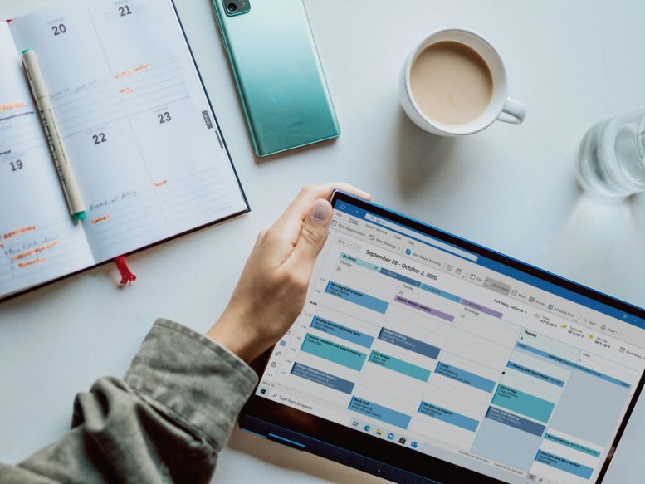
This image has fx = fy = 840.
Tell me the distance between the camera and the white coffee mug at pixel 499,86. 736 millimeters
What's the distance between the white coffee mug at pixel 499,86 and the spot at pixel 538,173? 110 millimeters
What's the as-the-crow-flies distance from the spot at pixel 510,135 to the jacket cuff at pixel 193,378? 383 millimeters
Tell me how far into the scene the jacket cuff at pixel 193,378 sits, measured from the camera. 651 millimeters
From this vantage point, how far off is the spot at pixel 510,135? 796 millimeters
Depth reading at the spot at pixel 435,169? 788 millimeters
